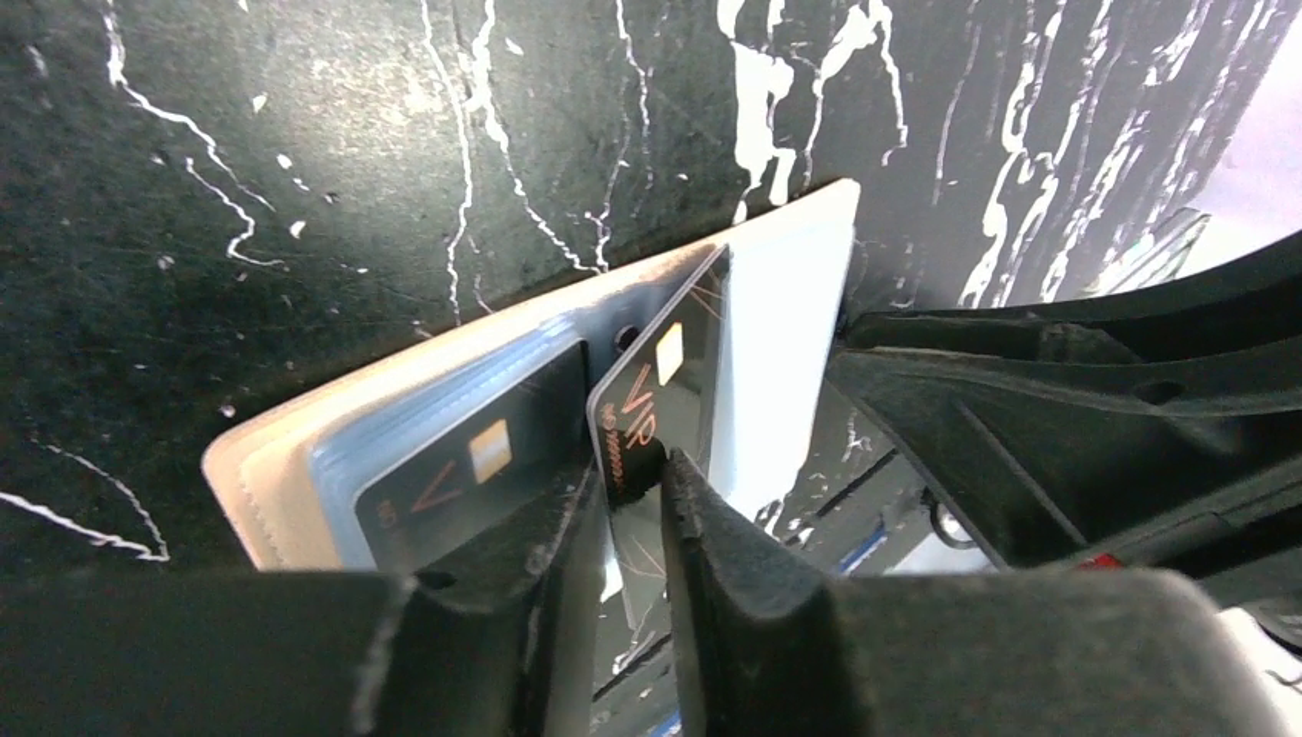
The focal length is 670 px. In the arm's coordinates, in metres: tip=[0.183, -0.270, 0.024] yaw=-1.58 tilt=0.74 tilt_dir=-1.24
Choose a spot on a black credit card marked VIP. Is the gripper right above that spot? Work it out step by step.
Black credit card marked VIP: at (677, 370)
Spot straight below the gripper: (628, 454)
Offset right in the picture ~ 0.014 m
Offset up in the picture ~ 0.017 m
Picture right, in the arm's axes = (cos(yaw), sin(yaw)) = (cos(-1.58), sin(-1.58)) = (-0.009, -1.000)
Picture up, in the arm's axes = (-sin(yaw), cos(yaw)) = (1.000, -0.009)
Move = offset right * picture right + offset up * picture up = 0.014 * (-0.009, -1.000) + 0.017 * (1.000, -0.009) = (0.017, -0.014) m
Target = tip + move = (0.183, -0.270) + (0.017, -0.014) = (0.200, -0.284) m
Distance to move = sqrt(0.017**2 + (-0.014)**2) = 0.022 m
Lined up (within 0.02 m)? 0.022 >= 0.02, so no
